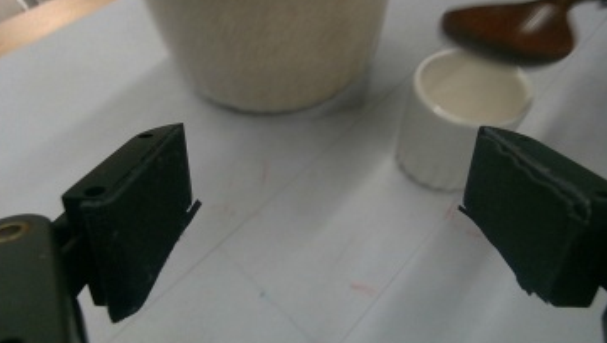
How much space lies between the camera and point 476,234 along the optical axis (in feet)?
0.737

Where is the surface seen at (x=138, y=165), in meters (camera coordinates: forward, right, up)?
(0.079, -0.036, 0.001)

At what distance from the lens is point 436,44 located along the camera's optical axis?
327 millimetres

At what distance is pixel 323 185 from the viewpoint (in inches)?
9.79

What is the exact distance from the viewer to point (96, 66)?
12.75 inches

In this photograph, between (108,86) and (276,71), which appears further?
(108,86)

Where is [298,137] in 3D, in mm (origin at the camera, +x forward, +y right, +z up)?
(272, -4, 25)

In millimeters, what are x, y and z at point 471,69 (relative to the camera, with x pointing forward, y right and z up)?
(222, 102, 62)

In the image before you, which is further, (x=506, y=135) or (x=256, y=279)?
(x=256, y=279)

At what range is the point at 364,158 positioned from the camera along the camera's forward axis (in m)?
0.260

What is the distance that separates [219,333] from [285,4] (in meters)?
0.180

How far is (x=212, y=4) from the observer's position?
0.639ft

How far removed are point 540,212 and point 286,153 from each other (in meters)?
0.199

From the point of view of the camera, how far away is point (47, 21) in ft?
1.334

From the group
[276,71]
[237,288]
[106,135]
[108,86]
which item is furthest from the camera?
[108,86]

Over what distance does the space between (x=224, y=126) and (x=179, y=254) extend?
4.09 inches

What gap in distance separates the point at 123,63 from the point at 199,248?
200mm

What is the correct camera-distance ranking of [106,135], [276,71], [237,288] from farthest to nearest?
[106,135], [276,71], [237,288]

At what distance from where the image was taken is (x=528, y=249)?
8.0cm

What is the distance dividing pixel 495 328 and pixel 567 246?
15.2cm

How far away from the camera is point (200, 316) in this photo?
202 mm

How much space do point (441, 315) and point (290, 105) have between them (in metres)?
0.167

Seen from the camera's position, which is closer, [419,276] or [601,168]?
[419,276]
